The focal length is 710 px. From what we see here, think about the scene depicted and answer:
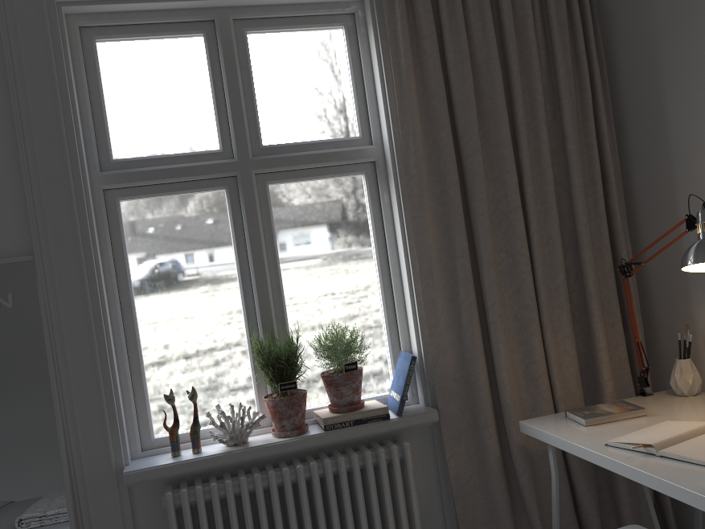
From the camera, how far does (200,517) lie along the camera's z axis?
2.29 m

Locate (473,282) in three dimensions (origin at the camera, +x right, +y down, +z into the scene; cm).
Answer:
(45, 7, 261)

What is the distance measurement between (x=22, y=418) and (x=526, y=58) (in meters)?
2.13

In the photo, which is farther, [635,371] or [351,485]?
[635,371]

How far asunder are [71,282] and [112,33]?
0.88 meters

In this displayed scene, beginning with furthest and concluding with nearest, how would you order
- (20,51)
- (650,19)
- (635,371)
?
(635,371) → (650,19) → (20,51)

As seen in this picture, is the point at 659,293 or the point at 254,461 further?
the point at 659,293

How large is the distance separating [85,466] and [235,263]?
84cm

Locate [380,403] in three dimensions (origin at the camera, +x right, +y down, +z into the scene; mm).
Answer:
(102, 500, 2563)

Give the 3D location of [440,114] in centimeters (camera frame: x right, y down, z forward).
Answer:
(31, -53, 252)

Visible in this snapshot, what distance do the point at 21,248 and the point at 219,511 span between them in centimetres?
106

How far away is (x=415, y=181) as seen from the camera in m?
2.52

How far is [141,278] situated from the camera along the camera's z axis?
98.9 inches

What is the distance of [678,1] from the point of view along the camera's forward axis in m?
2.35

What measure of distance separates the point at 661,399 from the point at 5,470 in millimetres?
2150

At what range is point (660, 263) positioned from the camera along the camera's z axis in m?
2.61

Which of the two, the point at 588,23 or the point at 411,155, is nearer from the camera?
the point at 411,155

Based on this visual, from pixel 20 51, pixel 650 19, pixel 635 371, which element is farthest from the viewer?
pixel 635 371

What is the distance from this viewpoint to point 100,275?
2.37 metres

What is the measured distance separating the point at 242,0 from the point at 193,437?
152cm

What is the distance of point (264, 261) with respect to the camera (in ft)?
8.41

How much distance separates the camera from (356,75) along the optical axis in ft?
8.82

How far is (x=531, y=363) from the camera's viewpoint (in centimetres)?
256
